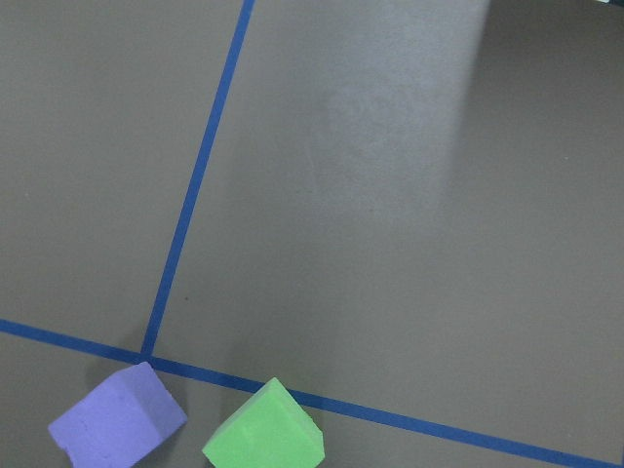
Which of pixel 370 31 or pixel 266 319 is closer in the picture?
pixel 266 319

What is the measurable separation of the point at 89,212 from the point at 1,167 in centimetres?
9.0

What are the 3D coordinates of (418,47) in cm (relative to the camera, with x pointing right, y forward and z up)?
(9.6, 40.6, 16.7)

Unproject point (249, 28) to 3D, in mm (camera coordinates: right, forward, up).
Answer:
(-58, 410, 186)

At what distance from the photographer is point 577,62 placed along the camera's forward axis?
0.403 meters

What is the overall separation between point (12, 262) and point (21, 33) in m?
0.210

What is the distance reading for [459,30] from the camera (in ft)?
1.338

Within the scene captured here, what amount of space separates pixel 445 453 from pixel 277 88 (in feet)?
1.108

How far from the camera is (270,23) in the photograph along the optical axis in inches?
16.16

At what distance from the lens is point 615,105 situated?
1.305 feet

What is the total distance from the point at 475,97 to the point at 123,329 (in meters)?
0.363

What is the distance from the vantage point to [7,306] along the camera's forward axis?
377 millimetres

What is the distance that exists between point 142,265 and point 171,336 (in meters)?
0.065

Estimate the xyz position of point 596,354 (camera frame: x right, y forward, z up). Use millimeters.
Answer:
(233, 368, -100)

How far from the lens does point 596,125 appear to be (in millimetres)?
395

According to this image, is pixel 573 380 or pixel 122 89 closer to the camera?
pixel 573 380

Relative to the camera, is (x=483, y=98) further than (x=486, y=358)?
Yes

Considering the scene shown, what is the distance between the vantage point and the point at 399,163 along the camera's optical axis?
392mm

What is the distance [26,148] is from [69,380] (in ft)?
0.671

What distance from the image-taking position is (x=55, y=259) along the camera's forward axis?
382 mm

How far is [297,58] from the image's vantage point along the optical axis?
40.6 centimetres
